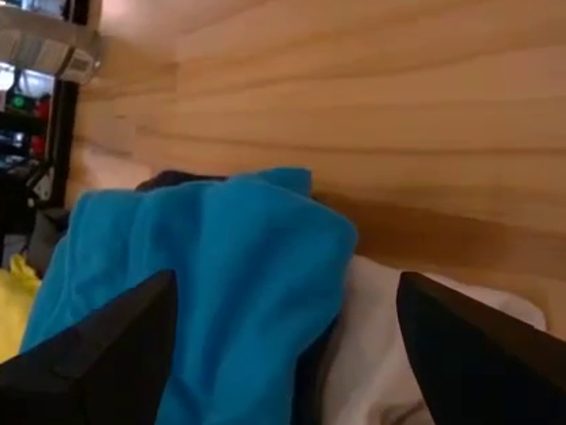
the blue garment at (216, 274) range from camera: 0.161 m
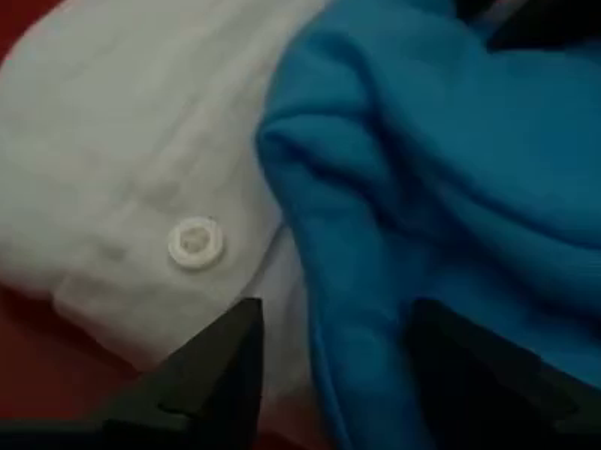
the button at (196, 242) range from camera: 0.117 m
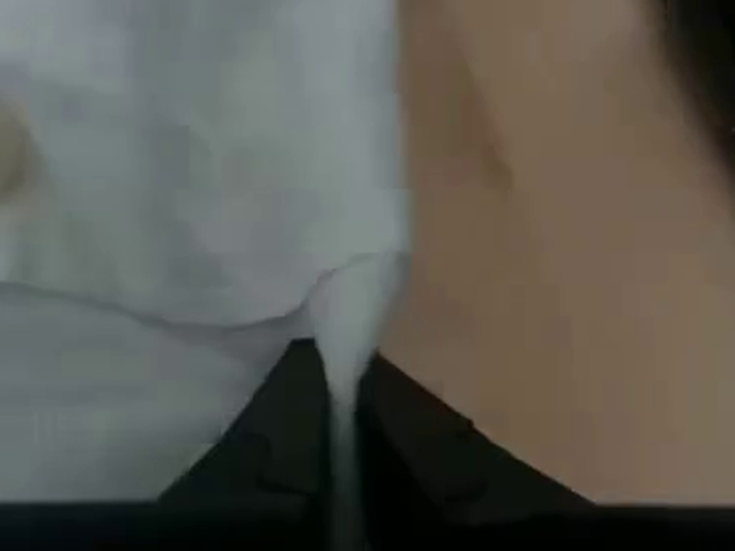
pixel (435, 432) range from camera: 0.075 m
